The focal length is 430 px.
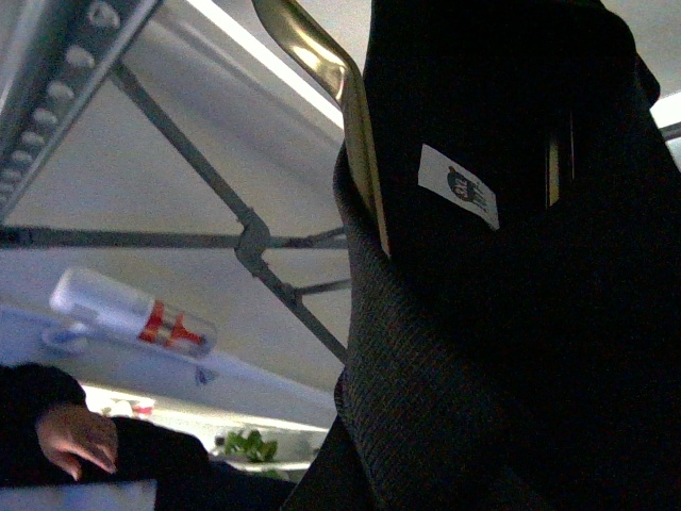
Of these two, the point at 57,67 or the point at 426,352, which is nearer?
the point at 426,352

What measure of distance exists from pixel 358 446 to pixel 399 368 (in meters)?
0.01

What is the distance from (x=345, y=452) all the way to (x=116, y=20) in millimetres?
308

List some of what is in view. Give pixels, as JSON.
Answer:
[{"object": "clothes", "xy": [511, 299]}]

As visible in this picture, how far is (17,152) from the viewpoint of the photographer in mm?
426

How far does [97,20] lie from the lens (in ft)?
0.87

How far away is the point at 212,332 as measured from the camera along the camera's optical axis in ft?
3.26

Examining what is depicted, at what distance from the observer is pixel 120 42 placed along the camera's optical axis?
11.25 inches

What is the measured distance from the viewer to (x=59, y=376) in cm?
88.4

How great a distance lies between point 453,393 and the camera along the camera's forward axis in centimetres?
6.1

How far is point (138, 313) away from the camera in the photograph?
2.872 feet

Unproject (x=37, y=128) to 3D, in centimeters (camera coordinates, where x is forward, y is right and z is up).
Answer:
(38.5, -27.8, 12.1)

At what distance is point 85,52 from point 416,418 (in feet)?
1.11

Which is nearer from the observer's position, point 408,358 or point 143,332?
point 408,358

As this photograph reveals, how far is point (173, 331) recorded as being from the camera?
92.1 cm

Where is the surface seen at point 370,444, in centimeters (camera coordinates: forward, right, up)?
(6.1, 0.4, -2.7)

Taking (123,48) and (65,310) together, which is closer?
(123,48)

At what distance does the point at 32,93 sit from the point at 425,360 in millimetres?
393
